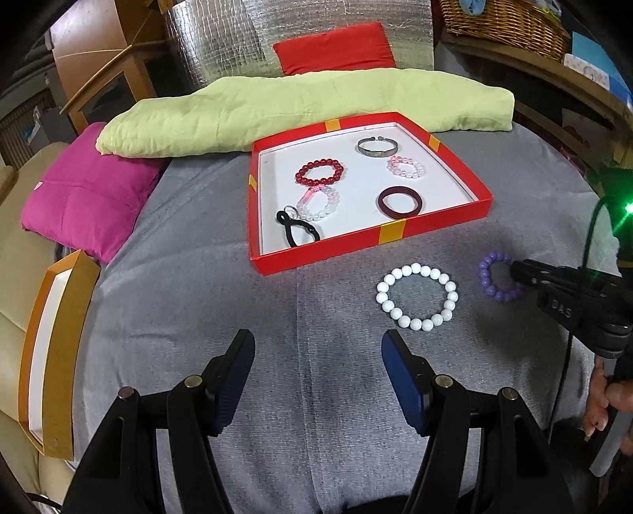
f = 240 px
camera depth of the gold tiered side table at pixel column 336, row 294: not found
folded green blanket visible: yep
the red tray at pixel column 372, row 237 distance from lens: 0.219 meters
